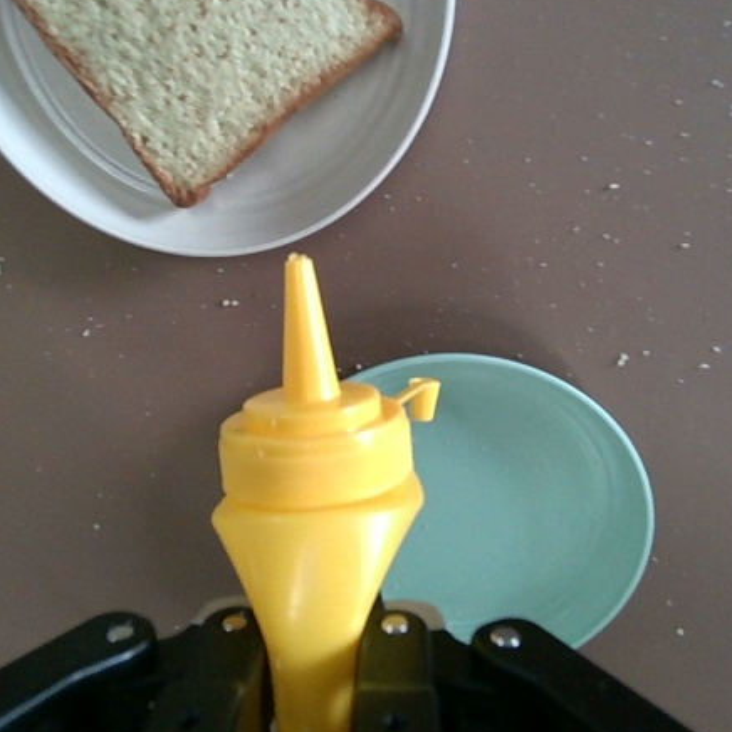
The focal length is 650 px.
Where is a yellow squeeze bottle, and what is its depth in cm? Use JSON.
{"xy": [316, 512], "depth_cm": 11.1}
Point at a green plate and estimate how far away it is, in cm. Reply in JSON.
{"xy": [533, 529], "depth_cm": 34.3}
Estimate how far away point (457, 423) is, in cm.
31.9
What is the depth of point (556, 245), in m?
0.290
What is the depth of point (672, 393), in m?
0.314
